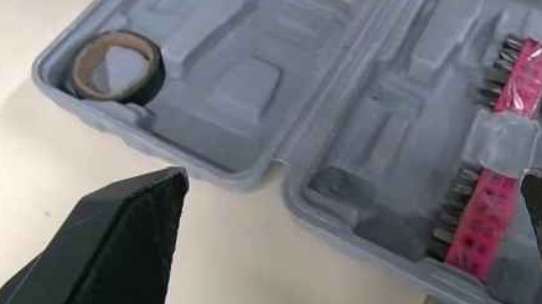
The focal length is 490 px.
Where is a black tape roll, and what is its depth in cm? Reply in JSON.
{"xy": [145, 86], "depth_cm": 22.4}
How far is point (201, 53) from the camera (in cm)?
23.7
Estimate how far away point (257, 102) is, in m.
0.227
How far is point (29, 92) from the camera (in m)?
0.234
